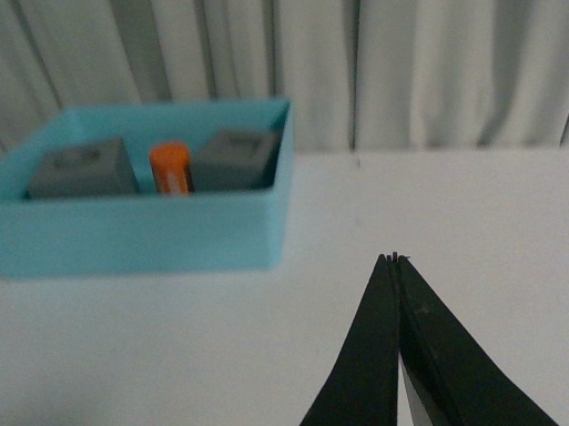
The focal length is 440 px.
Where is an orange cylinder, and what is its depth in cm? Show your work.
Position in the image: (169, 159)
Edges: (152, 170), (189, 166)
Size in the image = √((189 - 152)² + (170 - 166)²) = 37 px
Real size ≈ 4.3 cm
Distance from the camera = focal length · real size / size in the image = 440 · 4.3 / 37 = 51.1 cm
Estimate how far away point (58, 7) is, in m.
0.557
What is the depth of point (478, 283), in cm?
45.5
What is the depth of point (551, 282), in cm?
45.3
